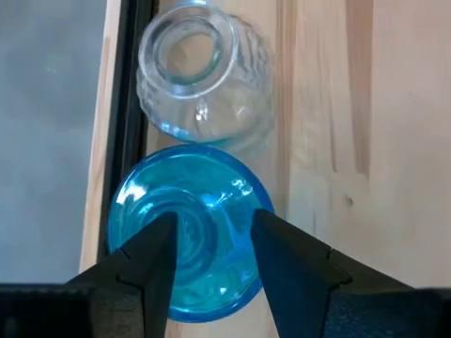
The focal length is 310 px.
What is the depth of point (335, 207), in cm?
16.4
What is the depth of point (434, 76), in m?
0.15
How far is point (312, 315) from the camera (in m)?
0.07
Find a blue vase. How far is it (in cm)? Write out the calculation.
Position in the image: (191, 225)
Edge pixels: (137, 165), (255, 294)
Size in the image = √((255 - 137)² + (294 - 165)²) = 175 px
True size ≈ 6.2 cm
Distance = focal length × true size / size in the image = 310 × 6.2 / 175 = 11.0 cm
